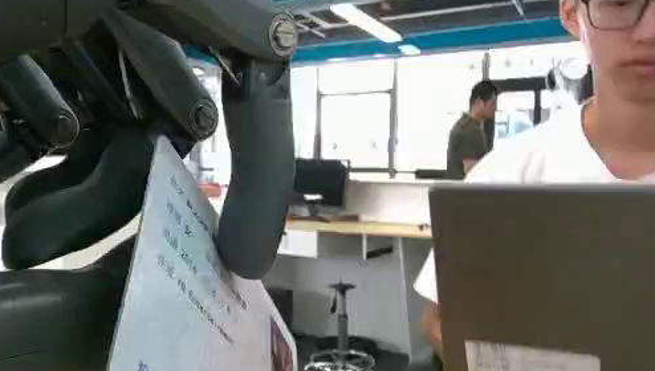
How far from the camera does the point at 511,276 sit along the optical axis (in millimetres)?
302

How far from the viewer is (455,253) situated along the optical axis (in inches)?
12.19

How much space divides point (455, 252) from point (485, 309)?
3.5 centimetres

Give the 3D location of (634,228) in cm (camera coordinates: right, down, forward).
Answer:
(13.3, 1.9, 27.2)

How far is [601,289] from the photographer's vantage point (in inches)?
11.31

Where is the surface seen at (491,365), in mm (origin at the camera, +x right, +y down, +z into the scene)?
(88, 98, 325)

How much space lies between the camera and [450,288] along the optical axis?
318 mm

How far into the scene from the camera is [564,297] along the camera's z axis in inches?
11.61

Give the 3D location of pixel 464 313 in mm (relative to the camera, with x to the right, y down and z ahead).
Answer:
(72, 69, 320)

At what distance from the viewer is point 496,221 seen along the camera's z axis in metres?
0.295

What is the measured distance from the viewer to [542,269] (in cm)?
29.5

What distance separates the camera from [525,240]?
29.3 cm

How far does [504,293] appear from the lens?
1.005ft
